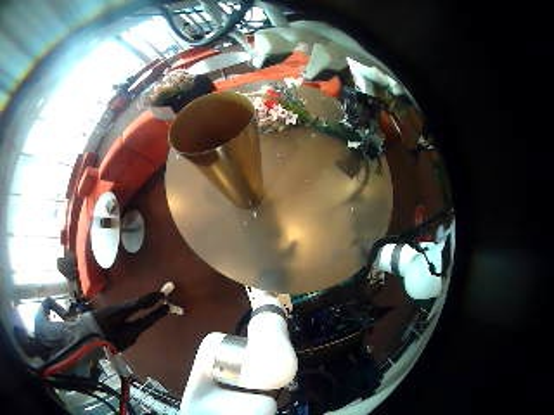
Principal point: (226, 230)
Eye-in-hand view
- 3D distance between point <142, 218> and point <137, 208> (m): 0.21
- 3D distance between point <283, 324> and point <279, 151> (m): 0.48
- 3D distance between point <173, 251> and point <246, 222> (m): 1.19
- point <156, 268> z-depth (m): 1.42
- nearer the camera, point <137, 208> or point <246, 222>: point <246, 222>
